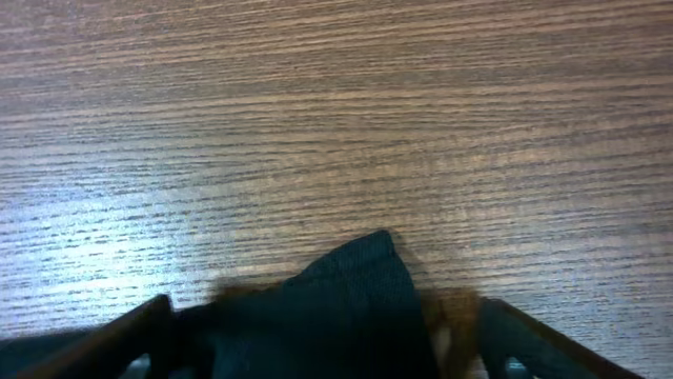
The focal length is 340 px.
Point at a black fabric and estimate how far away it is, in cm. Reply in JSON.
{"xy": [330, 326], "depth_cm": 10.1}
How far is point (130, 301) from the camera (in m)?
0.109
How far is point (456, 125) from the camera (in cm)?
10.7
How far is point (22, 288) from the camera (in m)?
0.113
